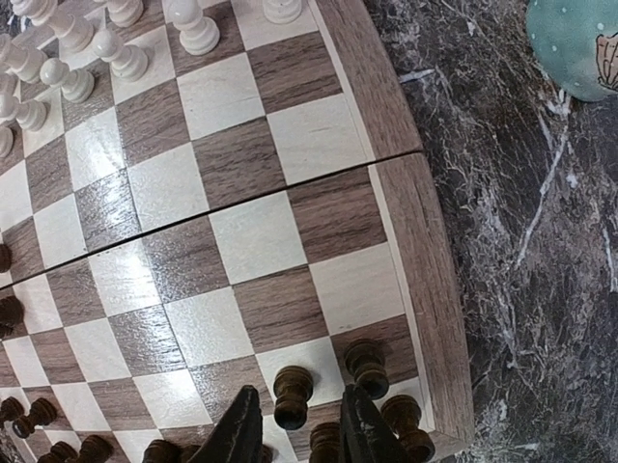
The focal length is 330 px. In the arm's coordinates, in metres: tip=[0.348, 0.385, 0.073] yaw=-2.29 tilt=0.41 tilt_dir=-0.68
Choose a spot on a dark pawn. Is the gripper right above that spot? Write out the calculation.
Dark pawn: at (293, 386)
Going straight down, the gripper lands at: (302, 361)
Offset right in the image ≈ -0.003 m
Offset up in the image ≈ -0.005 m
Image right, in the arm's axes = (cos(yaw), sin(yaw)) = (cos(-2.29), sin(-2.29)) = (-0.659, -0.752)
Image up, in the arm's axes = (-sin(yaw), cos(yaw)) = (0.752, -0.659)
Move = offset right × image right + offset up × image up = -0.003 × (-0.659, -0.752) + (-0.005) × (0.752, -0.659) = (-0.002, 0.006) m
New position = tip + move = (0.348, 0.385) + (-0.002, 0.006) = (0.346, 0.391) m
Distance to move = √((-0.002)² + 0.006²) = 0.006 m
Lined up (within 0.02 m)? 0.006 < 0.02, so yes
